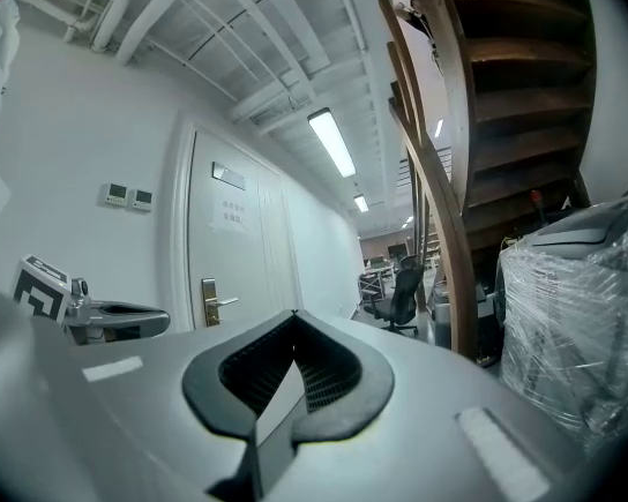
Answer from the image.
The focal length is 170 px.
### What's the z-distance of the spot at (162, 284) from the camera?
54.7 centimeters.

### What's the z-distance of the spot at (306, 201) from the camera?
211.8 centimeters.

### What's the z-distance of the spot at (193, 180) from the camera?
72.5 centimeters.

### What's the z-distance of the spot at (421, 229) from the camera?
187.8 centimeters.

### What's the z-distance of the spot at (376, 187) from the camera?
346.9 centimeters.

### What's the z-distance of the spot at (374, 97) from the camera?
115.5 centimeters.

